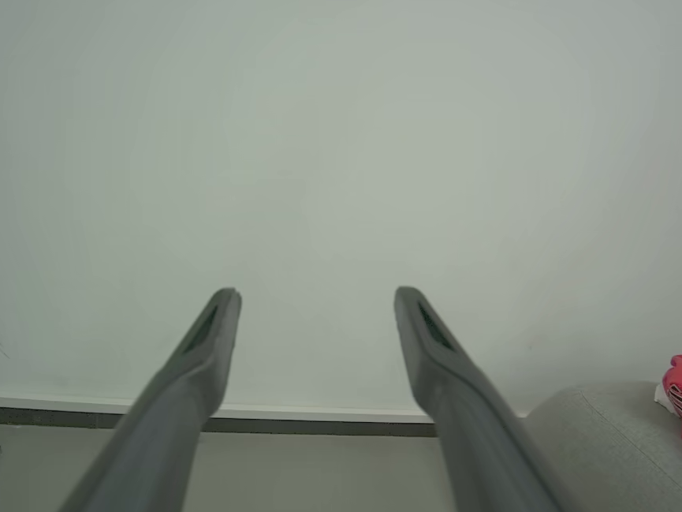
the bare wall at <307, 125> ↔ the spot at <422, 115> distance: 181 mm
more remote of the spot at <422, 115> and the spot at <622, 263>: the spot at <622, 263>
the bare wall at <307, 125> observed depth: 577 mm
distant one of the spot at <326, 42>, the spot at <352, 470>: the spot at <352, 470>
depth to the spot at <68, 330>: 590 mm
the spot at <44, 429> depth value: 624 mm
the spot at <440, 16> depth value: 569 mm
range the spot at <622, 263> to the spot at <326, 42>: 731 mm
